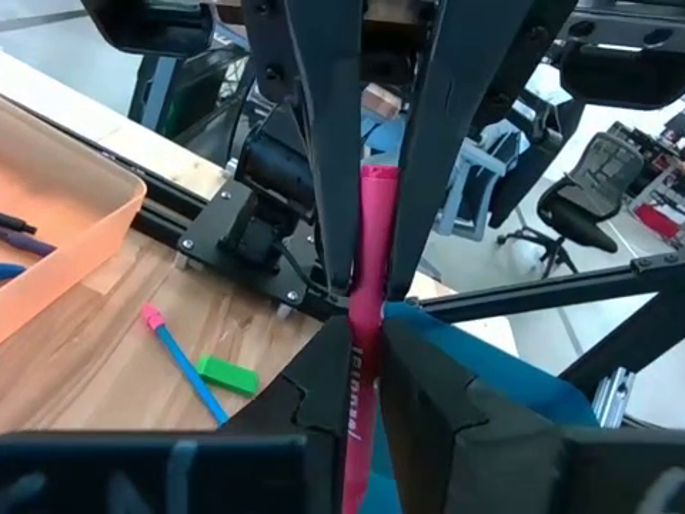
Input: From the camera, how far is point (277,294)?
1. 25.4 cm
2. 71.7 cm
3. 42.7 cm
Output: 3
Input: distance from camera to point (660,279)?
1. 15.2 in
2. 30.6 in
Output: 1
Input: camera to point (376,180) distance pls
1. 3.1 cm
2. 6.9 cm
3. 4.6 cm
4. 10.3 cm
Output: 4
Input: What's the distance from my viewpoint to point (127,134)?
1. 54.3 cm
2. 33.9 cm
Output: 1
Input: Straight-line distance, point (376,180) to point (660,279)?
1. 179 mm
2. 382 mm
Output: 2
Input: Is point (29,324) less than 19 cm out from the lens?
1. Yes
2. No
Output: 2
